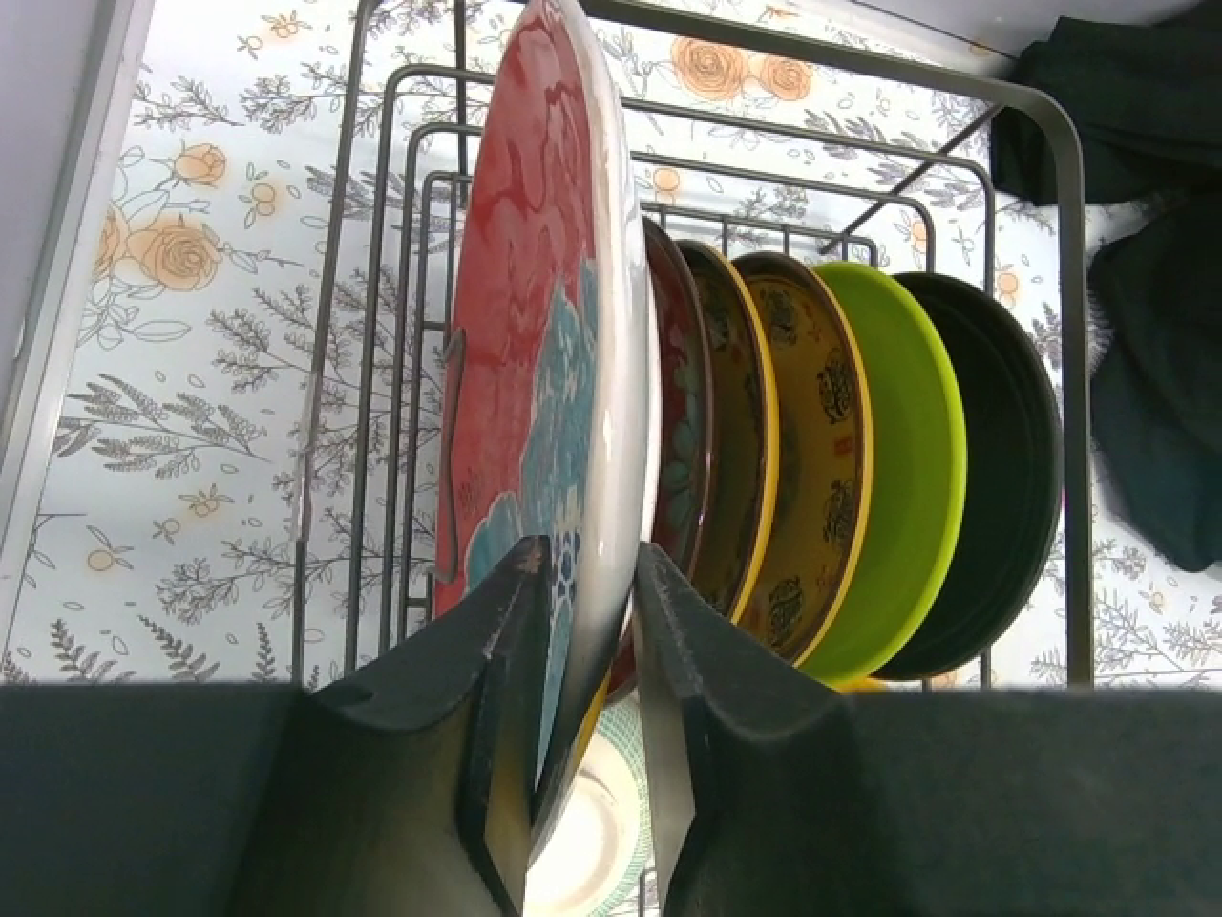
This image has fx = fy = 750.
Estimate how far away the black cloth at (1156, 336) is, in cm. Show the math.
True size ≈ 17.3 cm
Edges: (1156, 220), (1156, 547)
Size in the image = 547 − 220 = 327 px
Distance from the camera = focal length × true size / size in the image = 750 × 17.3 / 327 = 39.7 cm
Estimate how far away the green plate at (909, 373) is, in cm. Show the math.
True size ≈ 11.3 cm
Edges: (881, 665), (894, 281)
Size in the image = √((894 − 881)² + (665 − 281)²) = 384 px
Distance from the camera = focal length × true size / size in the image = 750 × 11.3 / 384 = 22.1 cm
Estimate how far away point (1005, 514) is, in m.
0.23
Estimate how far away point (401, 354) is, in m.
0.32
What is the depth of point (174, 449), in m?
0.29
